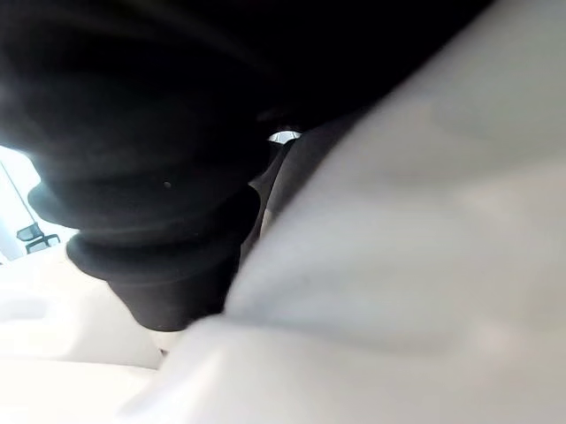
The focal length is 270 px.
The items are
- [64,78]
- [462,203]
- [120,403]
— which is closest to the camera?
[64,78]

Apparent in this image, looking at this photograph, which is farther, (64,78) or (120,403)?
(120,403)

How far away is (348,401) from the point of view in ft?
0.145

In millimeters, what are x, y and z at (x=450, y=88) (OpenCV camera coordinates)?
(37, -29, 56)

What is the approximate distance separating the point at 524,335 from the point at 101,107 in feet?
0.242

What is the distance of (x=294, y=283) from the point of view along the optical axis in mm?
57

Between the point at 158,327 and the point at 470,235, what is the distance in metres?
0.069

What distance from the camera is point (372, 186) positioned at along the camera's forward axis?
59mm

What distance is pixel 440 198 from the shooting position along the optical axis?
5.4 cm

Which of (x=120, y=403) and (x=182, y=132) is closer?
(x=182, y=132)

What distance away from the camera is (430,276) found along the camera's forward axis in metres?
0.051

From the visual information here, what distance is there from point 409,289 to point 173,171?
0.047 meters

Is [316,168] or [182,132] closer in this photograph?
[182,132]

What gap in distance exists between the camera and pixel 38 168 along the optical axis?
41mm

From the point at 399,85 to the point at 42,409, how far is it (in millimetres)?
171

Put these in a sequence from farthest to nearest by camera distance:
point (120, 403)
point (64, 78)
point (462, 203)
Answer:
point (120, 403)
point (462, 203)
point (64, 78)

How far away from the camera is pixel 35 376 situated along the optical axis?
118mm

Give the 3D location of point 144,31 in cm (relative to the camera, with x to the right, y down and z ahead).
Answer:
(-1.6, -2.3, 3.1)

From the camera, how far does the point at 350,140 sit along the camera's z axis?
0.064 meters

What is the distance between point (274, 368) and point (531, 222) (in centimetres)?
5.4

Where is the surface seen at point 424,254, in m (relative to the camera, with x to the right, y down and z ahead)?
(0.029, 0.006, 0.051)

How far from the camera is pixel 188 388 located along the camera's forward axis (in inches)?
1.95

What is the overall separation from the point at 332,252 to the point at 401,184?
0.021 meters
